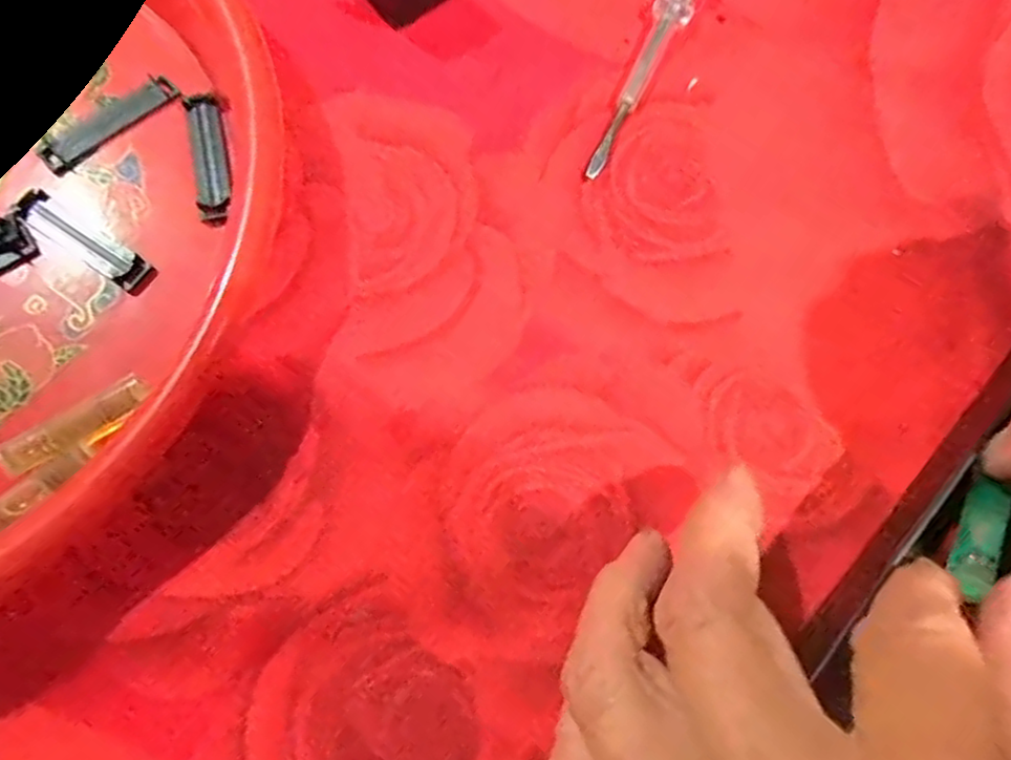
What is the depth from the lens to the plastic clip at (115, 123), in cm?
22.0
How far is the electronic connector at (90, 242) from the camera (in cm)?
20.8
